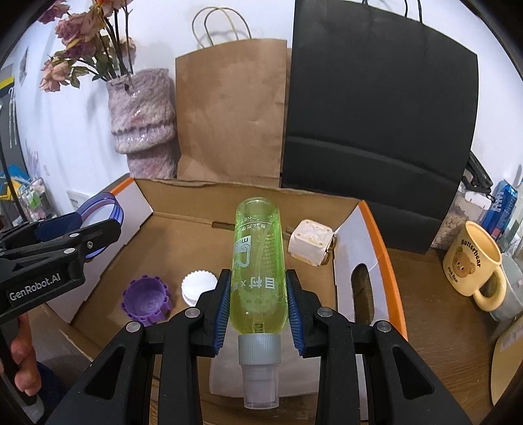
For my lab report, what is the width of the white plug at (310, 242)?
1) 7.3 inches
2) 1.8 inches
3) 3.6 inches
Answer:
2
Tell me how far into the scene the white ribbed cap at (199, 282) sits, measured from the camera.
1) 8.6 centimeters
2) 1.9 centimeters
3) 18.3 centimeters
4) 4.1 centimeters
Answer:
3
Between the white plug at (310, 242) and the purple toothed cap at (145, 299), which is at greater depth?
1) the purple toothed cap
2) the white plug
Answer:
2
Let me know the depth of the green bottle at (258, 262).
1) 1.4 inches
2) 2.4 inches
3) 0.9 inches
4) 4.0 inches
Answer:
4
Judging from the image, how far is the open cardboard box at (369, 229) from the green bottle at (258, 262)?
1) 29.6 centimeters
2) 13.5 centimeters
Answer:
2
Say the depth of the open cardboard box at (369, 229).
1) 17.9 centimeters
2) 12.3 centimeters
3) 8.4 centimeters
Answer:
1
